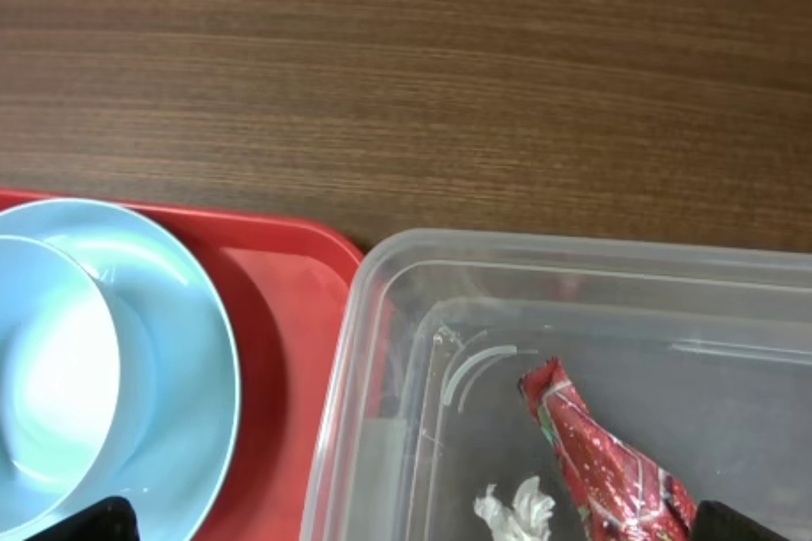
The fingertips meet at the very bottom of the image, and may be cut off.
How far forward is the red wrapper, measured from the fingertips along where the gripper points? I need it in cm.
9.3
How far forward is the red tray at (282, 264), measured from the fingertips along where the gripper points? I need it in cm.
18.0
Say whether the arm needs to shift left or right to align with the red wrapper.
right
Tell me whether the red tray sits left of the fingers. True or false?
true
